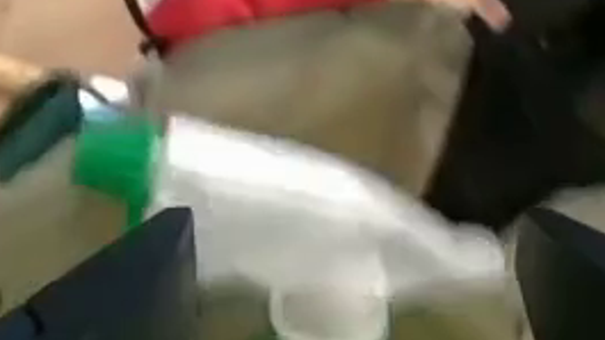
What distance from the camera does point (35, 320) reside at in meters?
0.071

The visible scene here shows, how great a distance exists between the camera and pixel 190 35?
1.206 ft

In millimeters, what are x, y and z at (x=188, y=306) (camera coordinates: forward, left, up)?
(101, 15, -18)

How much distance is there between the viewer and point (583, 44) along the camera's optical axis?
171 millimetres

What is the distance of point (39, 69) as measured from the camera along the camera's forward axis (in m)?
0.406

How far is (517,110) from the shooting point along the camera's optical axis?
186 mm

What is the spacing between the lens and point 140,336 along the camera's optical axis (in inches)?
3.15

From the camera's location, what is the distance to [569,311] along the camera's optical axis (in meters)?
0.091

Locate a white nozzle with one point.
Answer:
(286, 211)

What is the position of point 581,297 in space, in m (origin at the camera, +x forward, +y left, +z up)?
(0.088, -0.033, -0.015)

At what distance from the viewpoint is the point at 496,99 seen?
0.190 metres
